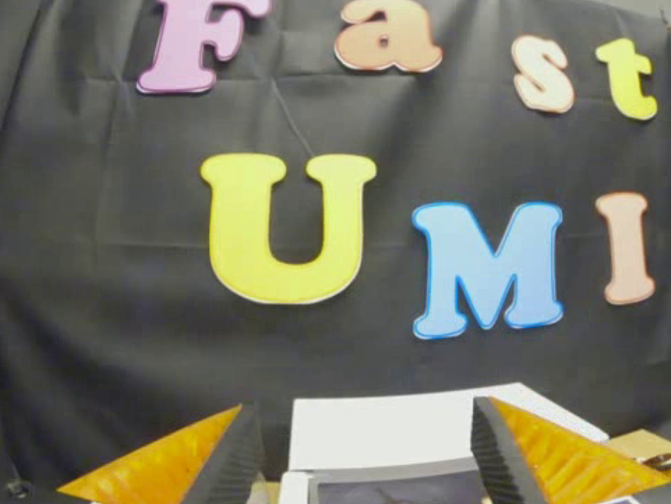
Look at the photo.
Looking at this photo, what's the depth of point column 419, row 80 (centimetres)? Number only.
97.0
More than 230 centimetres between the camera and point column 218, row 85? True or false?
False.
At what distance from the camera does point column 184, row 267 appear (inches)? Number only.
33.1
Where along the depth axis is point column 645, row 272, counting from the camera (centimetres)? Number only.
96.0
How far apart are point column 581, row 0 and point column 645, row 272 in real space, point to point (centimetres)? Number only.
100.1
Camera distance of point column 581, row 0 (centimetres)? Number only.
106.7
